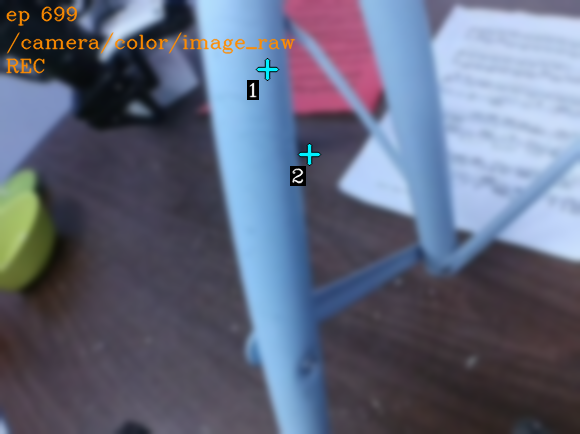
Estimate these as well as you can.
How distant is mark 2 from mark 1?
I'd say 28 cm.
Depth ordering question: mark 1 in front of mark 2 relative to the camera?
yes
